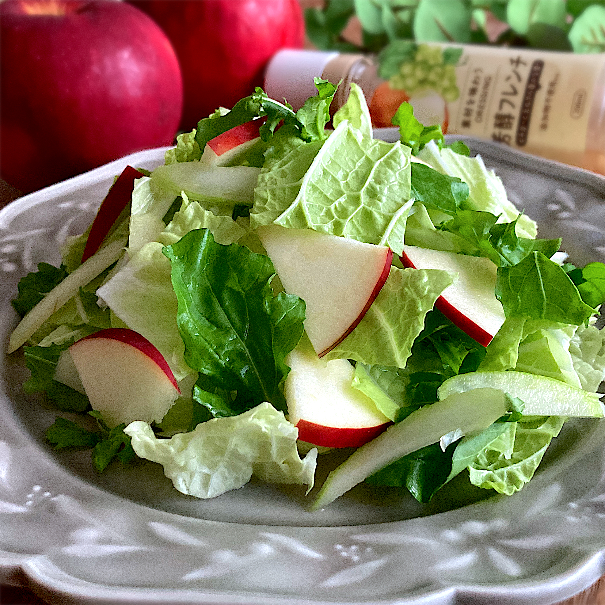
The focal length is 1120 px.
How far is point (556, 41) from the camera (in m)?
0.59
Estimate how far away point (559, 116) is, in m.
0.52
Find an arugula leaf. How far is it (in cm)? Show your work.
Location: (233, 318)
Edge pixels: (191, 231), (281, 409)
Size in the image = sqrt((281 - 191)**2 + (409 - 231)**2) = 199 px
Physical size ~ 5.9 cm
Depth = focal length * physical size / size in the image = 1120 * 5.9 / 199 = 33.2 cm
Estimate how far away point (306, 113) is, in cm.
35.3
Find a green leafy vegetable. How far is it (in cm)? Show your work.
Location: (228, 453)
Edge pixels: (137, 453), (315, 451)
Size in the image = sqrt((315 - 137)**2 + (453 - 451)**2) = 178 px
Physical size ~ 5.0 cm
Depth = focal length * physical size / size in the image = 1120 * 5.0 / 178 = 31.5 cm
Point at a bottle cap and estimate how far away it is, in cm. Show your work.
Location: (295, 74)
Edge pixels: (267, 94), (338, 52)
Size in the image = sqrt((338 - 267)**2 + (94 - 52)**2) = 82 px
Physical size ~ 4.1 cm
Depth = focal length * physical size / size in the image = 1120 * 4.1 / 82 = 56.0 cm
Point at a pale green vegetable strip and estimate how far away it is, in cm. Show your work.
Location: (414, 437)
Edge pixels: (312, 506), (501, 392)
Size in the image = sqrt((501 - 312)**2 + (506 - 392)**2) = 221 px
Physical size ~ 6.3 cm
Depth = focal length * physical size / size in the image = 1120 * 6.3 / 221 = 31.9 cm
